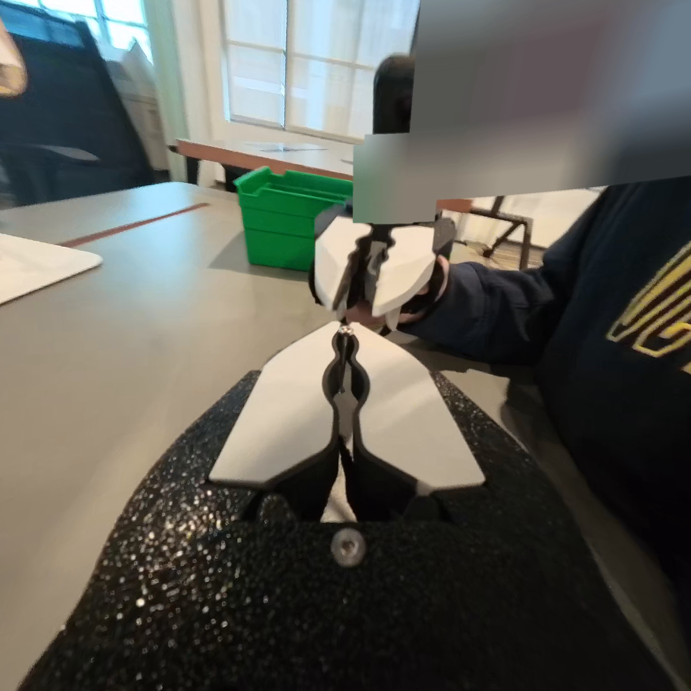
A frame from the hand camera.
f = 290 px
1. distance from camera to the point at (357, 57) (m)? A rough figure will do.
3.17
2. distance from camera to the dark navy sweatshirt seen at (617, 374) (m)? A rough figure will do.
0.17
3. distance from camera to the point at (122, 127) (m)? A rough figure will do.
1.06
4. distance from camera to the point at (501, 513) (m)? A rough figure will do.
0.06
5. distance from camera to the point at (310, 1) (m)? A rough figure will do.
2.98
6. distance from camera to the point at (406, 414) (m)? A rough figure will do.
0.08
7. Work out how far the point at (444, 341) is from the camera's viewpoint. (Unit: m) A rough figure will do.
0.30
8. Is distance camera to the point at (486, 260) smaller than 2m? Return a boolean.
false
